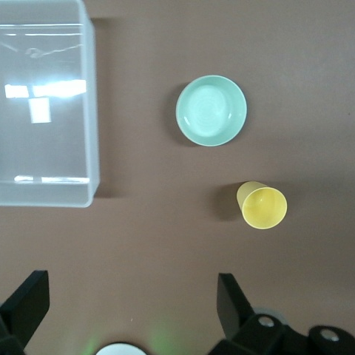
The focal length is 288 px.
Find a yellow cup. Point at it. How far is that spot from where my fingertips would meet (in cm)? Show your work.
Where the fingertips would meet: pixel (133, 289), depth ≈ 16.4 cm
Yellow cup: pixel (262, 206), depth ≈ 54.9 cm
Forward = object depth - fingertip depth = 54.9 - 16.4 = 38.5 cm
Right of the fingertips ≈ 22.2 cm
Down from the fingertips ≈ -1.2 cm
Straight-line distance = √(forward² + right² + down²) = √(38.5² + 22.2² + (-1.2)²) = 44.5 cm
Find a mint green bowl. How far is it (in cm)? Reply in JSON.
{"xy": [210, 110], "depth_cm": 53.5}
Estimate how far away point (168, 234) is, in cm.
60.0
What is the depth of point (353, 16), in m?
0.49
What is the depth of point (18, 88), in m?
0.54
